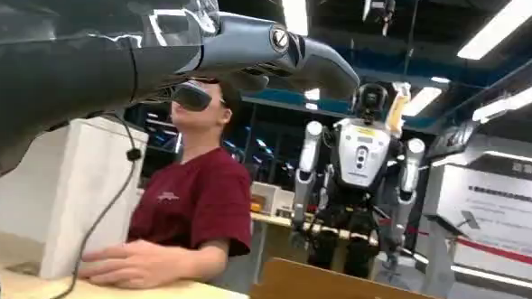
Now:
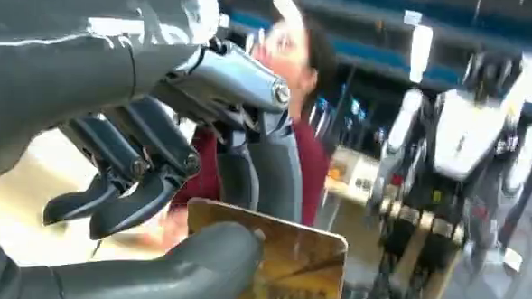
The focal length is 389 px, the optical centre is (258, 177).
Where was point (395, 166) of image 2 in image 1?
[309, 190]
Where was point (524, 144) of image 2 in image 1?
[409, 158]
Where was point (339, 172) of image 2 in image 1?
[259, 205]
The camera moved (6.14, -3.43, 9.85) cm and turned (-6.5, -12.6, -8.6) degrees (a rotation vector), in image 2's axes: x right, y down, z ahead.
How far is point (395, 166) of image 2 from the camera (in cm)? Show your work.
In image 1: (309, 190)
Lens distortion: small
With the camera's turn undone = (309, 190) rotated by (6.5, 12.6, 8.6) degrees = (401, 160)
Parallax in x = 401 - 395 = 6 px, too small to triangulate
Depth by eye ≈ 192.7 cm
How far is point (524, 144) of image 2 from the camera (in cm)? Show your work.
In image 1: (409, 158)
Lens distortion: small
With the camera's turn undone = (409, 158) rotated by (6.5, 12.6, 8.6) degrees = (525, 141)
Parallax in y = 141 - 144 = -3 px, too small to triangulate
Depth by eye ≈ 168.0 cm
